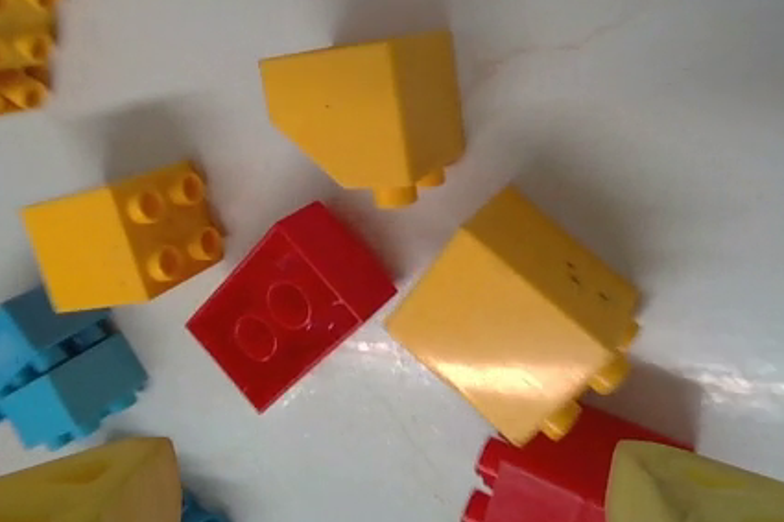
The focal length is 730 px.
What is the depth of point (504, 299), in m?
0.142
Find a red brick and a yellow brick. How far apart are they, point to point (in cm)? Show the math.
Red brick: at (561, 521), depth ≈ 15.1 cm
Yellow brick: at (517, 310), depth ≈ 14.1 cm
Offset across the image ≈ 4.7 cm
Depth offset = 15.1 − 14.1 = 1.0 cm
Total distance = √(offset across the image² + depth offset²) = √(4.7² + 1.0²) = 4.8 cm
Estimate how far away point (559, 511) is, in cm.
15.0
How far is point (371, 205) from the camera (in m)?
0.186
